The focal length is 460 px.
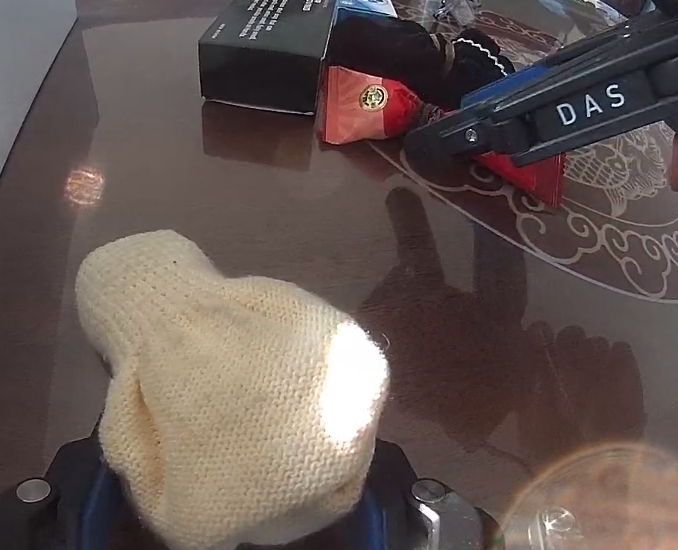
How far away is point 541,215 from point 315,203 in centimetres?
11.2

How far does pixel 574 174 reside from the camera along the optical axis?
238 millimetres

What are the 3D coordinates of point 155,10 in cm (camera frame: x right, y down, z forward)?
(-12.5, -20.1, 28.2)

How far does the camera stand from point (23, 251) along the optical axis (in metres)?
0.14

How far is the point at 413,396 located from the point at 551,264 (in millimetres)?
95

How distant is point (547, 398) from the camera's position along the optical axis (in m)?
0.15

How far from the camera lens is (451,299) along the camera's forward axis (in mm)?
166

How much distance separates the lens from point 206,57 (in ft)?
0.62

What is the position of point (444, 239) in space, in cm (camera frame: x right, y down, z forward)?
(4.3, -1.4, 18.3)

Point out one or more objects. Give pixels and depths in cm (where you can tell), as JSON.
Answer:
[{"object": "dark glass-topped table", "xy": [6, 189]}, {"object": "cream knitted sock", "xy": [238, 411], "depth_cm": 7.7}]

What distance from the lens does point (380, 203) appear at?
188 mm

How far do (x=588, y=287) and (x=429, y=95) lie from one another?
0.417 ft

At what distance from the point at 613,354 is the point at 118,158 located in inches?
8.95

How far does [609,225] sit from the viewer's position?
0.713ft

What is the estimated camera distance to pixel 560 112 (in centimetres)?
11.5

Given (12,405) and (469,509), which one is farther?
(12,405)

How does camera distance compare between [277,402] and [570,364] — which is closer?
[277,402]

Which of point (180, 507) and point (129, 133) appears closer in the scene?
point (180, 507)
